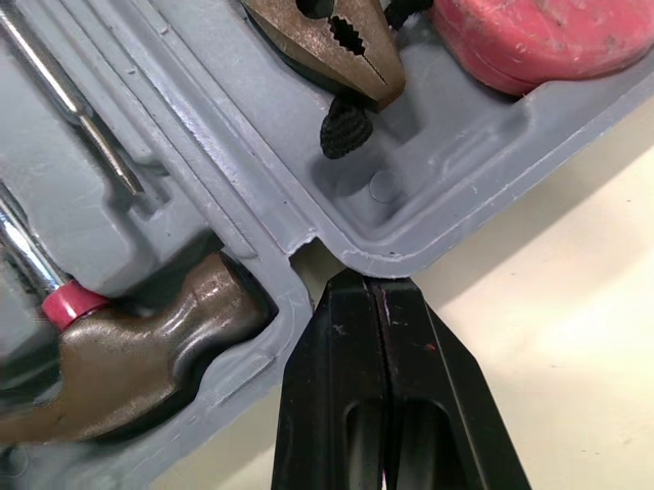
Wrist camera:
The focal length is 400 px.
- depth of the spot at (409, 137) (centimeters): 10.2
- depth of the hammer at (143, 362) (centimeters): 8.3
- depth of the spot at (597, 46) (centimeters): 7.7
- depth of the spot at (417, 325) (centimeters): 6.9
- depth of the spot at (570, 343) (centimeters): 9.7
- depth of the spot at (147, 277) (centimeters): 9.0
